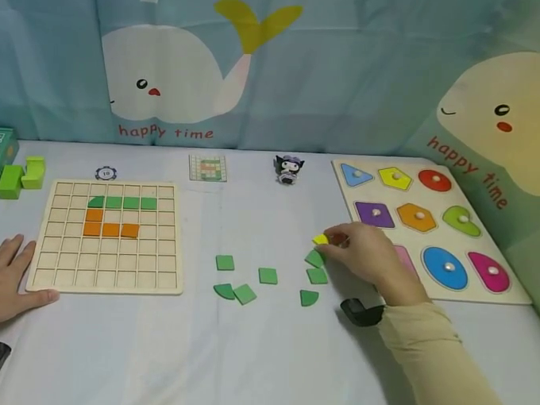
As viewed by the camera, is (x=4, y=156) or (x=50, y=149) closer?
(x=4, y=156)

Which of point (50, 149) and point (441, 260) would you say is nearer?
point (50, 149)

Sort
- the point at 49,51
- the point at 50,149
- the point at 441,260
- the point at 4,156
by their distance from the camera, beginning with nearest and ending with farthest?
the point at 49,51 → the point at 4,156 → the point at 50,149 → the point at 441,260

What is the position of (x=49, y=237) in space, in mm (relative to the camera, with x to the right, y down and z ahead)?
(-331, 64, 521)

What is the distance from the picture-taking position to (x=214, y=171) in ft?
2.320

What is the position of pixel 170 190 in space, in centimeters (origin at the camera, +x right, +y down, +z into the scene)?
(-17.0, -2.2, 64.9)

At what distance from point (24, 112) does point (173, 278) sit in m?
0.412

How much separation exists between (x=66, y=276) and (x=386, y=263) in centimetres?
43.1

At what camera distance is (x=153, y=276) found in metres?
0.541

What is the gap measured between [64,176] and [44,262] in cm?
18.2

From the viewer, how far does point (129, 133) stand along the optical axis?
66.0 centimetres

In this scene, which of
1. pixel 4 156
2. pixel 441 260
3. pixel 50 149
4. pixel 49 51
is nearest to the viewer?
pixel 49 51

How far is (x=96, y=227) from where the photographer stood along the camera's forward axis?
1.829 feet

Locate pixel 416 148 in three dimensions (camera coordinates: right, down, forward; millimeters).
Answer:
(280, -123, 869)

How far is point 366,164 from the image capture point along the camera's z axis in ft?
2.688

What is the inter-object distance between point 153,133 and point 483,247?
0.593 m

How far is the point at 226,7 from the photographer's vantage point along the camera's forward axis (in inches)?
19.15

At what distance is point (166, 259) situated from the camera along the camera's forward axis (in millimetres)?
564

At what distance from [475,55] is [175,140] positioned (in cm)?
49.9

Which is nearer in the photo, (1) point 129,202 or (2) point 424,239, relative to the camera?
(1) point 129,202

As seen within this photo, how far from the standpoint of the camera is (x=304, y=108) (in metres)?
0.692

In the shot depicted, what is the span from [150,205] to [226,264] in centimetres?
16.4

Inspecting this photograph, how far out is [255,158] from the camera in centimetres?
75.7
